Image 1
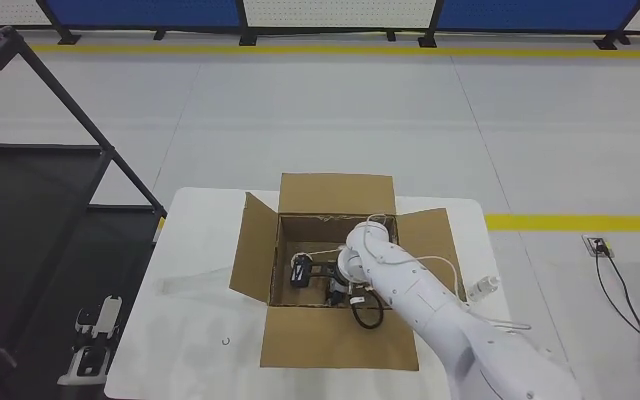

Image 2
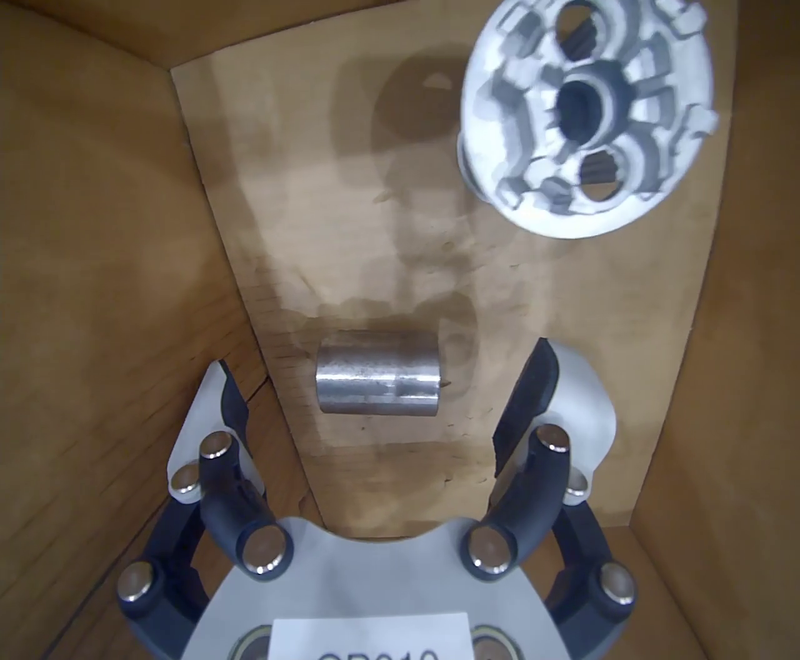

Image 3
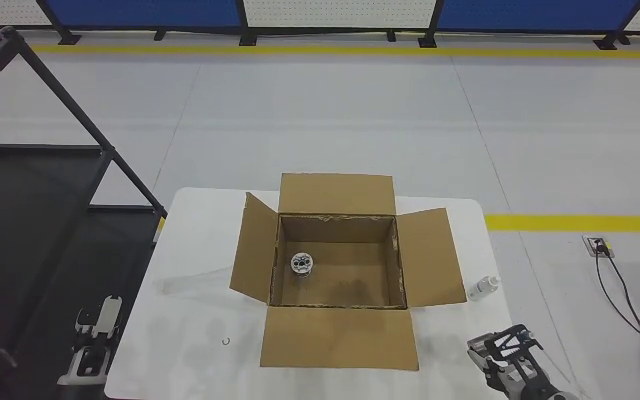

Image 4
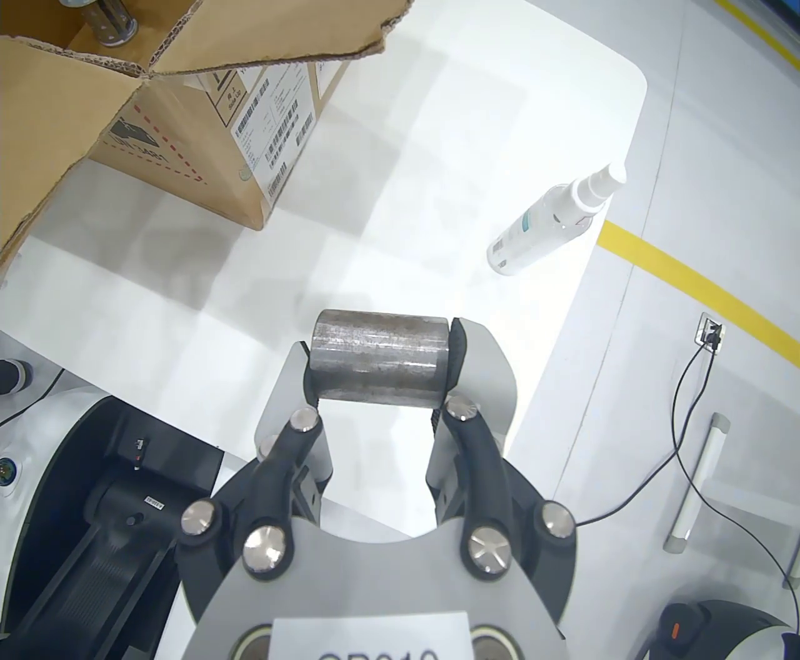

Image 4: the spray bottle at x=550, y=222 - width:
38 mm.
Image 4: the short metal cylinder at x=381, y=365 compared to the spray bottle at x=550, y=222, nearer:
The short metal cylinder.
